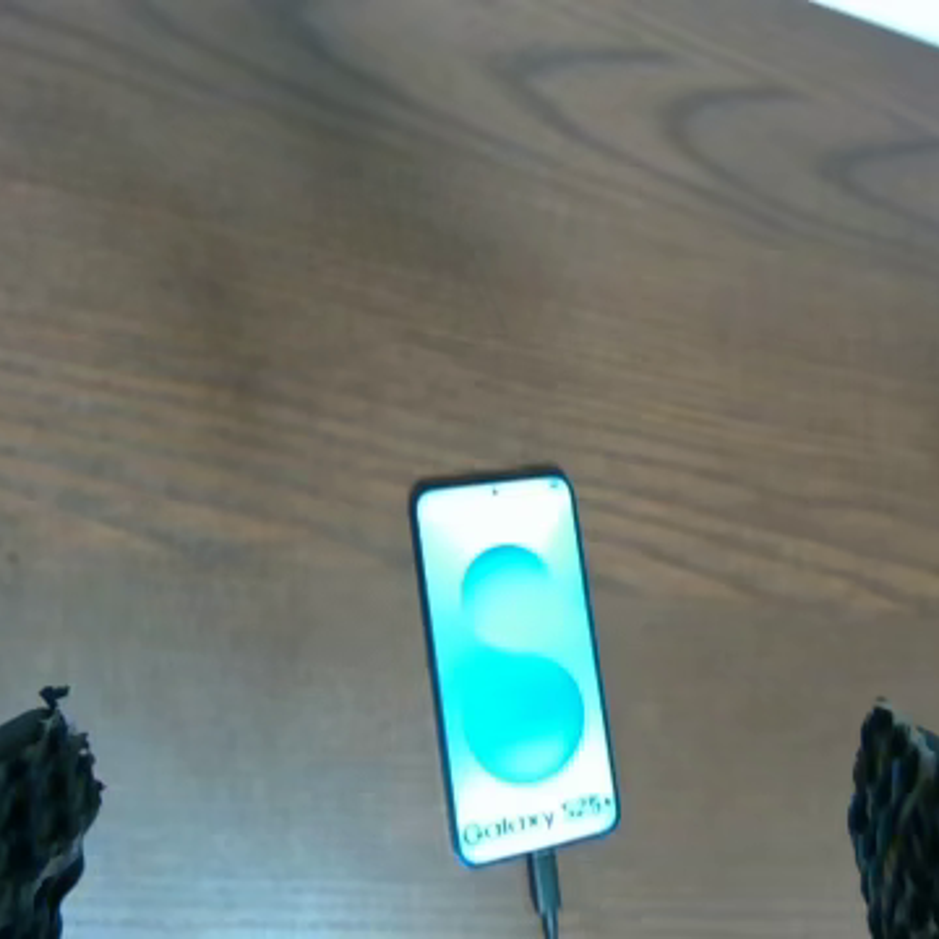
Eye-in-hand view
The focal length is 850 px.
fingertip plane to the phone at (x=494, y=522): 250 millimetres
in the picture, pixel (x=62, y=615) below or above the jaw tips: above
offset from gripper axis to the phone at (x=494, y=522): right 5 millimetres and down 111 millimetres
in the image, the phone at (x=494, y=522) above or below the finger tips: above
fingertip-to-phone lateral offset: right 5 millimetres
